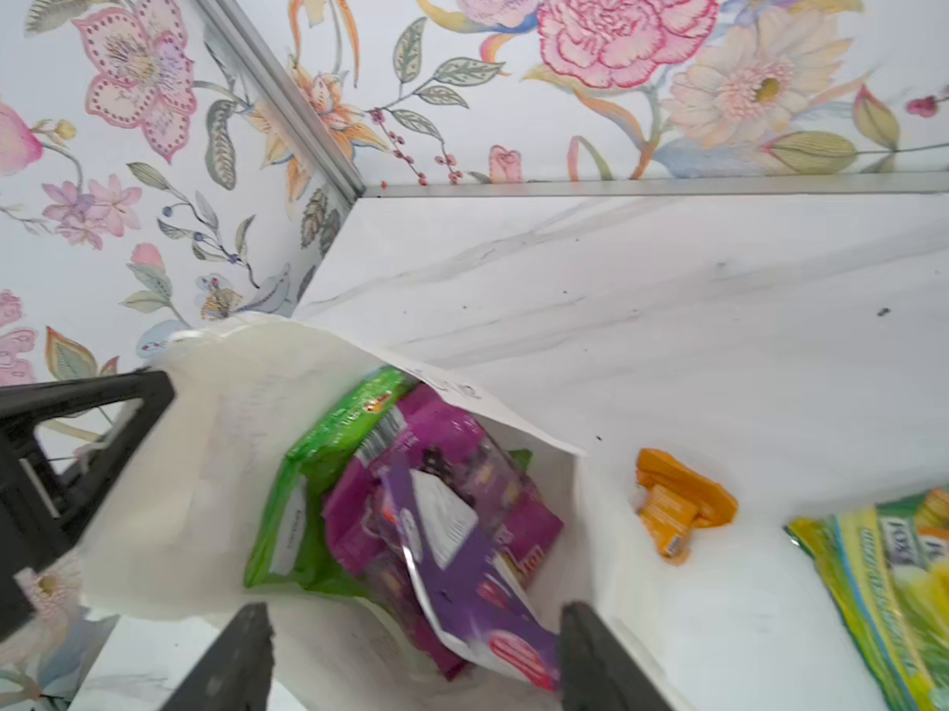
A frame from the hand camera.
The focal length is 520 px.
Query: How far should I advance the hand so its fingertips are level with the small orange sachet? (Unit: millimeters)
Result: 223
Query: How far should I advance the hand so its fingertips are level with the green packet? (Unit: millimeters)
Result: 191
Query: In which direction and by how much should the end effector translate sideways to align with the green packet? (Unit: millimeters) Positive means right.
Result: -58
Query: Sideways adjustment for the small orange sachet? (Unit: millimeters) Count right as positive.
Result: 189
